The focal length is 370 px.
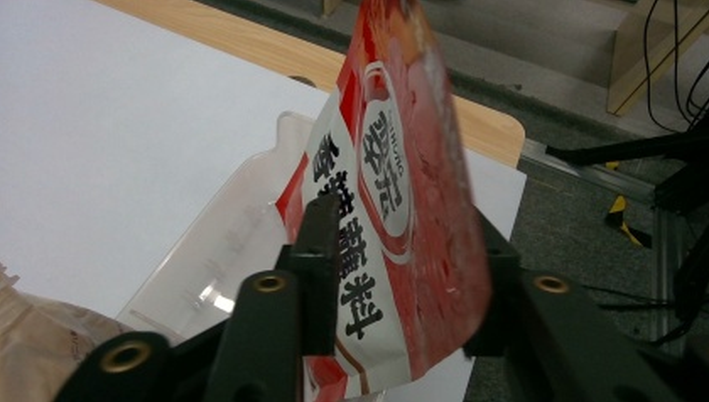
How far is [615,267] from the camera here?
3.239 ft

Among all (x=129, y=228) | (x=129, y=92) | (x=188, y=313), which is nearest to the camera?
(x=188, y=313)

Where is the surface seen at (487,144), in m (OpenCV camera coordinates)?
(0.139, -0.059, 0.382)

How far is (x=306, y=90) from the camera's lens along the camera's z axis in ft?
1.242

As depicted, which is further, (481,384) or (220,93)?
(481,384)

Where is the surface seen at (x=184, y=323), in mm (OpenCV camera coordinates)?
(-116, 84, 250)

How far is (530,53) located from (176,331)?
5.272ft

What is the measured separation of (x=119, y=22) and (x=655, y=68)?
139.6 centimetres

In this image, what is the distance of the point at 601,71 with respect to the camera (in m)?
1.416

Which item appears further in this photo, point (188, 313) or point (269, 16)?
point (269, 16)

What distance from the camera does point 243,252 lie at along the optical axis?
0.921 feet

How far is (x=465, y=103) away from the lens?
1.354ft

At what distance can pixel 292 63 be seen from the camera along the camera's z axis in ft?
1.414

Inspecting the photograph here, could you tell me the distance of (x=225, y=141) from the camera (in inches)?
13.26

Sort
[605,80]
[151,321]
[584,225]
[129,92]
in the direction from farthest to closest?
1. [605,80]
2. [584,225]
3. [129,92]
4. [151,321]

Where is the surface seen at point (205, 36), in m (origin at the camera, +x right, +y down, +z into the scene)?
(-0.183, -0.201, 0.446)

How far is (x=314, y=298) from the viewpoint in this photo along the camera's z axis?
0.248 feet

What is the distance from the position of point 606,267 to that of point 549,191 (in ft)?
0.853

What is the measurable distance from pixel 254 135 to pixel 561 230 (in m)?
0.990

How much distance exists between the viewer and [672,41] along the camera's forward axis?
1.055 metres

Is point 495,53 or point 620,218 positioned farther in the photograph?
point 495,53

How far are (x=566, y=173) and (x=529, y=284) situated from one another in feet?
4.121

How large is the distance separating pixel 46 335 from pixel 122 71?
34.8cm
